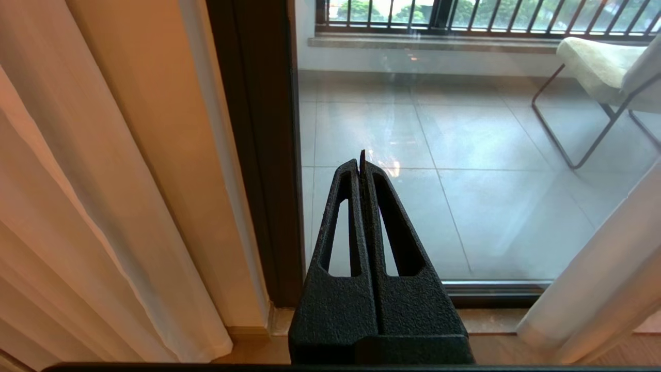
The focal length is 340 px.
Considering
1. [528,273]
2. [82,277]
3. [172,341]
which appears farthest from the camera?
[528,273]

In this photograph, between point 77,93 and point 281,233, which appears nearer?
point 77,93

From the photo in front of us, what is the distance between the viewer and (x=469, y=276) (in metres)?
1.078

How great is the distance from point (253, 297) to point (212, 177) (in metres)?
0.419

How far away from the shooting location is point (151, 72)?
0.424 metres

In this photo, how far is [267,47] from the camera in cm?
48.8

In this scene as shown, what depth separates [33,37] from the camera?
341 mm

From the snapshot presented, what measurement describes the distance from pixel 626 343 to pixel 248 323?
3.937ft

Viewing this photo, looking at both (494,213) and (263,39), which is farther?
(494,213)

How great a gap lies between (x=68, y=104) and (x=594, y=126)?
880mm

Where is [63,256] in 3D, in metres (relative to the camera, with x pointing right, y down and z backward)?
(-0.397, 0.094, -0.494)

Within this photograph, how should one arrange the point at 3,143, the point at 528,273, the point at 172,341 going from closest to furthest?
the point at 3,143 → the point at 172,341 → the point at 528,273

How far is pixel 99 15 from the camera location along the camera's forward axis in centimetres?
37.4

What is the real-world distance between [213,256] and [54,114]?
403mm

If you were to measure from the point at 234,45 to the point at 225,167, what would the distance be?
0.633 ft

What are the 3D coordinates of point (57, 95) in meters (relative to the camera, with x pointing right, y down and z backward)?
(-0.313, -0.112, -0.379)

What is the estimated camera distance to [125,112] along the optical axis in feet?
1.510

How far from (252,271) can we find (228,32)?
534 millimetres

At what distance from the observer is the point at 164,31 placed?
0.392 meters

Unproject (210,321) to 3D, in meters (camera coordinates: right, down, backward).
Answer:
(-0.299, 0.320, -0.836)

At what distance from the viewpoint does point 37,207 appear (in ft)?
1.440

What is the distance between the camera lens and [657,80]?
23.04 inches
